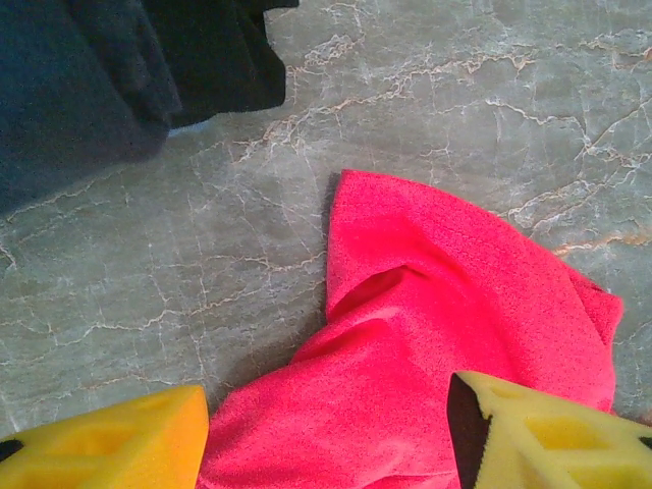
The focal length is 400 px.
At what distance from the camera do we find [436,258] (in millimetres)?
167

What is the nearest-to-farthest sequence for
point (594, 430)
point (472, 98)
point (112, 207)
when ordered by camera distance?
point (594, 430), point (112, 207), point (472, 98)

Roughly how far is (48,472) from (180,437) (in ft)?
0.076

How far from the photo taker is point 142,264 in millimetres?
158

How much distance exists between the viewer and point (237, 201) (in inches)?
6.38

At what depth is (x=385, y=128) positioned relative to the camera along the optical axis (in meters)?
0.170

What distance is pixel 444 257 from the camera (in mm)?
166

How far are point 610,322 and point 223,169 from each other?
7.36 inches

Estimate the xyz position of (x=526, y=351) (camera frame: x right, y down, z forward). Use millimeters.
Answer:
(86, 45, 166)

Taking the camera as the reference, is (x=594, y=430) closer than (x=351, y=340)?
Yes

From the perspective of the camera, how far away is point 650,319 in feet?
0.677

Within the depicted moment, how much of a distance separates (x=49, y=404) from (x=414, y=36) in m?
0.211

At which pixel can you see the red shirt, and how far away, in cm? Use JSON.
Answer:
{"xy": [438, 286], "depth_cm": 16.9}

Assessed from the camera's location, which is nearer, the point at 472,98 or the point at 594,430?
the point at 594,430

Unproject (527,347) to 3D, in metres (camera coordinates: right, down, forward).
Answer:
(0.086, 0.043, 0.166)

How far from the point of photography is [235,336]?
0.168m

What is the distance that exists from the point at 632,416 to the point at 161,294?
0.807ft

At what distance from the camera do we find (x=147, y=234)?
0.516ft
